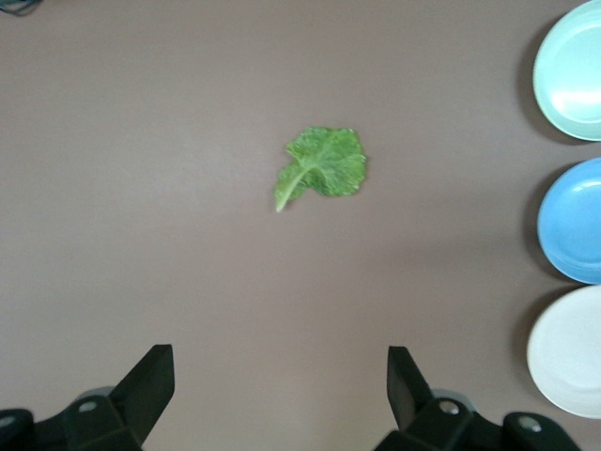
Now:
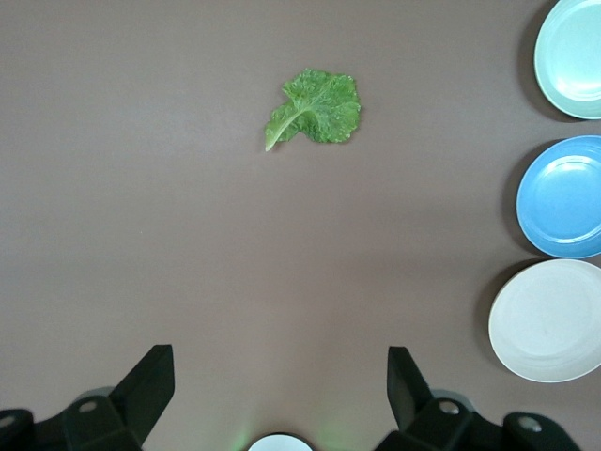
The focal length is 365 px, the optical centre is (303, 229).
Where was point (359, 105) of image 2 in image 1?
[363, 156]
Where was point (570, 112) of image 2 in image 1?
[579, 135]
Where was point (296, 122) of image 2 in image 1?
[303, 180]
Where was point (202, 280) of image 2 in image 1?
[229, 343]
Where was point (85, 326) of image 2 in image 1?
hidden
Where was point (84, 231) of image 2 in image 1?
[112, 307]
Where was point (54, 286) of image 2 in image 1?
[89, 362]
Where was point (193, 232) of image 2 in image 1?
[216, 297]
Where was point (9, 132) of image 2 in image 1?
[37, 222]
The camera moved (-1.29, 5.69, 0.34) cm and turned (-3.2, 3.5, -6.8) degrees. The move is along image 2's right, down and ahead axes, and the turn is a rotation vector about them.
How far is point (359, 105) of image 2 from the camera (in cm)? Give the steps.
Match in image 1: (363, 156)
Lens distortion: small
With the camera's turn undone = (363, 156) rotated by (3.2, -3.5, 6.8) degrees = (350, 142)
Parallax in y = 142 - 105 = 37 px
Pixels from centre = 142 - 229 = -87 px
Depth = (focal length * move down - pixels from centre * move ahead) / parallax = (365 * 5.69 - (-87) * 0.34) / 37 = (2076.85 - (-29.58)) / 37 = 2106.43 / 37 = 56.9 cm
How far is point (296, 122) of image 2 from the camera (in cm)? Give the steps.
Match in image 1: (303, 180)
Lens distortion: small
With the camera's turn undone = (303, 180) rotated by (3.2, -3.5, 6.8) degrees = (288, 158)
Parallax in y = 158 - 122 = 36 px
Pixels from centre = 158 - 229 = -71 px
Depth = (focal length * move down - pixels from centre * move ahead) / parallax = (365 * 5.69 - (-71) * 0.34) / 36 = (2076.85 - (-24.14)) / 36 = 2100.99 / 36 = 58.4 cm
